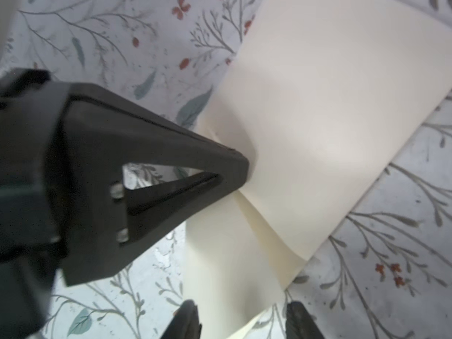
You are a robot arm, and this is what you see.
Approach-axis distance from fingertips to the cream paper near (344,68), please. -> 6.7 centimeters
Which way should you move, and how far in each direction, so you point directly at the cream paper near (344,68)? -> right by 5.1 centimeters, up by 7.7 centimeters
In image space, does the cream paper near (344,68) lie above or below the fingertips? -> above
